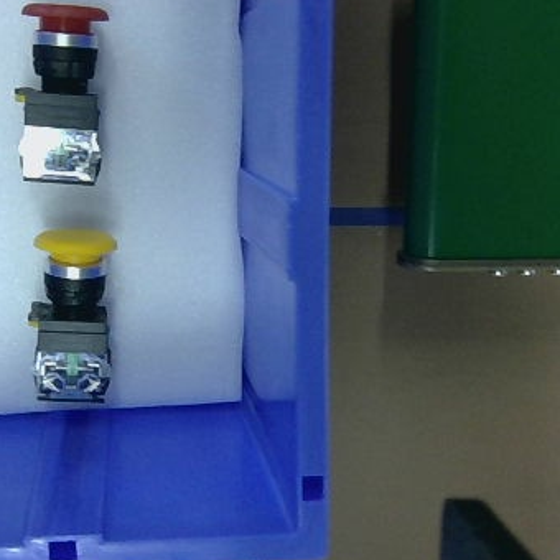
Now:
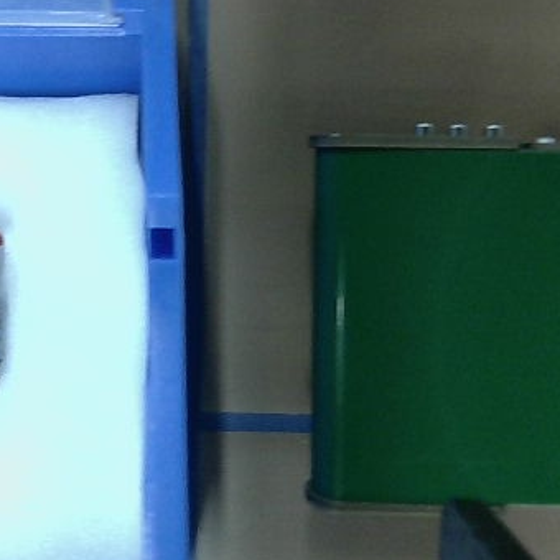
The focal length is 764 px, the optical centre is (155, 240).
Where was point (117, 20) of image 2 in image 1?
out of view
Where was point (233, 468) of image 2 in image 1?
hidden
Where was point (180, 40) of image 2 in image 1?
out of view
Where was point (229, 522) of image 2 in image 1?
hidden
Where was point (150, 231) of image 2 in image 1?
out of view
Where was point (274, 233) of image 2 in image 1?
[355, 26]
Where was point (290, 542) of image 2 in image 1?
[366, 330]
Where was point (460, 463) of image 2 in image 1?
[548, 219]
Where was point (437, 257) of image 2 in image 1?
[533, 18]
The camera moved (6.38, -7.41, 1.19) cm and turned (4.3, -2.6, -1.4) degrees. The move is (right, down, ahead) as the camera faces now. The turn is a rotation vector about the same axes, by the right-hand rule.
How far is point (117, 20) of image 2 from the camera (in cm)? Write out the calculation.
In image 1: out of view, so can't triangulate
Depth: about 30.7 cm
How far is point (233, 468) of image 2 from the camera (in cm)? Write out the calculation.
In image 1: hidden, so can't triangulate
Depth: about 39.5 cm
